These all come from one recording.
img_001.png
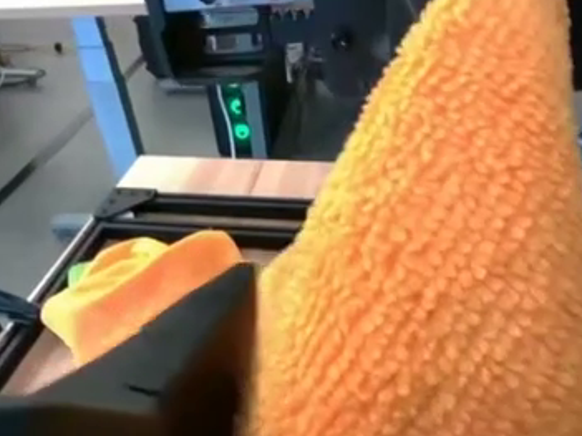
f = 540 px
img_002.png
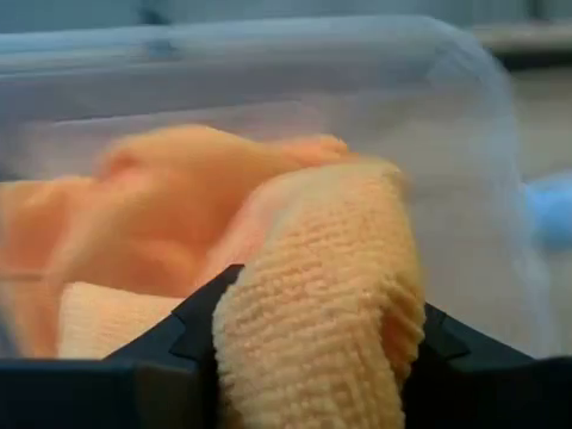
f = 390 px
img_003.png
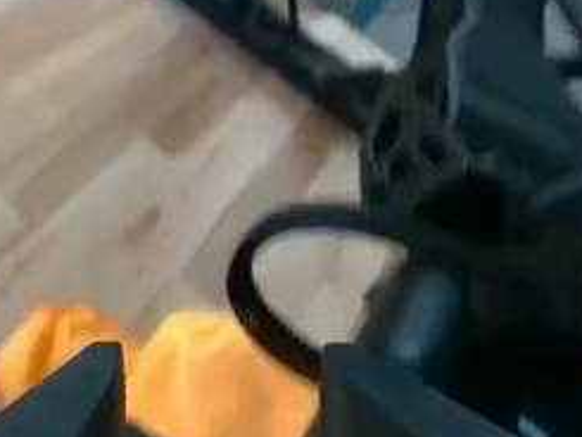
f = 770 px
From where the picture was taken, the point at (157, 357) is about 44.7 cm away.
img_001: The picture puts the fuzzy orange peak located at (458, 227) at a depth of 6.4 cm.
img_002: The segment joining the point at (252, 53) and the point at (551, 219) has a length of 25.4 cm.
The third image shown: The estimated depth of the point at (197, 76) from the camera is 71.1 cm.
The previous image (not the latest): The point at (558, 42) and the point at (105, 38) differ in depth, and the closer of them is the point at (105, 38).
